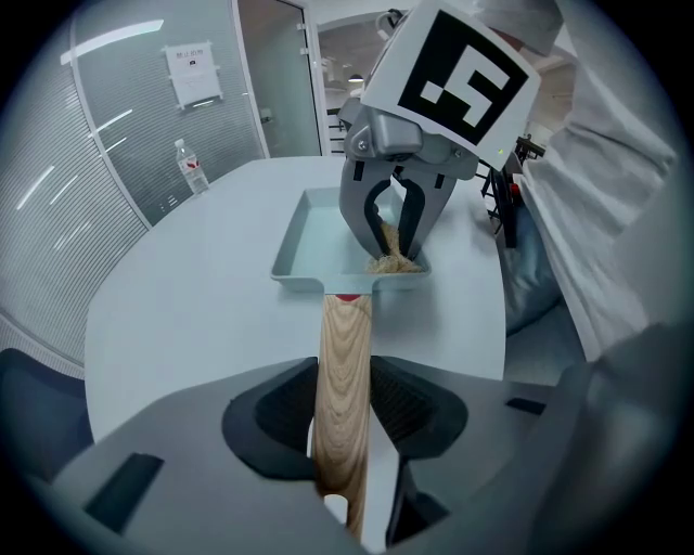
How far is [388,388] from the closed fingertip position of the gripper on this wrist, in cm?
3.5

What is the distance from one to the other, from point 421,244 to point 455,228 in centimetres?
13.6

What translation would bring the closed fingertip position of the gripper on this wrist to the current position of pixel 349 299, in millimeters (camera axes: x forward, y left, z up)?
(21, 3, 36)

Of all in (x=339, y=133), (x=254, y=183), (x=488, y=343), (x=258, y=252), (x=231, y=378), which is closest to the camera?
(x=231, y=378)

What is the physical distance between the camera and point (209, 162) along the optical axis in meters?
0.71

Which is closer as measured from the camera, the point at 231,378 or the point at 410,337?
the point at 231,378

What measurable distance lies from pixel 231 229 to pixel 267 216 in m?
0.07

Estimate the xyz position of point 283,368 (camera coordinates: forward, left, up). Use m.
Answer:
(0.088, 0.036, -0.054)

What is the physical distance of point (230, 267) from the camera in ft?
0.69

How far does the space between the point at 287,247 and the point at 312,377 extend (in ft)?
0.49

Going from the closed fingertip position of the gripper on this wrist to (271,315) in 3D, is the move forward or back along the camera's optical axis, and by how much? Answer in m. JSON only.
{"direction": "forward", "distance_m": 0.053}

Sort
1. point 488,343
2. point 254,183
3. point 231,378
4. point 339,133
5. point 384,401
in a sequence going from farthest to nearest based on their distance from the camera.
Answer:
1. point 339,133
2. point 254,183
3. point 488,343
4. point 384,401
5. point 231,378

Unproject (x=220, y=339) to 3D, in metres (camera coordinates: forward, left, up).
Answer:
(0.147, 0.135, -0.068)

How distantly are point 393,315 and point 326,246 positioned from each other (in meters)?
0.12

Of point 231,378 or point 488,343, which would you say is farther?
point 488,343

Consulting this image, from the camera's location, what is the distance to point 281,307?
169 mm

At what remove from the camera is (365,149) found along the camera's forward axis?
0.09 metres

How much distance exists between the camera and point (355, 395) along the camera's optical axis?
0.10 meters

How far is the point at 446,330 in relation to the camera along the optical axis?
5.54 inches

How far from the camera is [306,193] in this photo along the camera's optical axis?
9.88 inches

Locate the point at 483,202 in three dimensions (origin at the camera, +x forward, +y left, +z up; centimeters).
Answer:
(28.3, -31.5, 17.3)

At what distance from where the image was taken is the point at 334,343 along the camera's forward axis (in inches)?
4.44

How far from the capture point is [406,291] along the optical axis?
172 mm

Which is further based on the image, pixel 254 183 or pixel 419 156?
pixel 254 183

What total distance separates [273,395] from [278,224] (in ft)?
0.86

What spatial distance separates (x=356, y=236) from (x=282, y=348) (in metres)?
0.13

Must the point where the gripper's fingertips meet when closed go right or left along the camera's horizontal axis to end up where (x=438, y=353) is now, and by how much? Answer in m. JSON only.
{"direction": "right", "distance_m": 0.078}
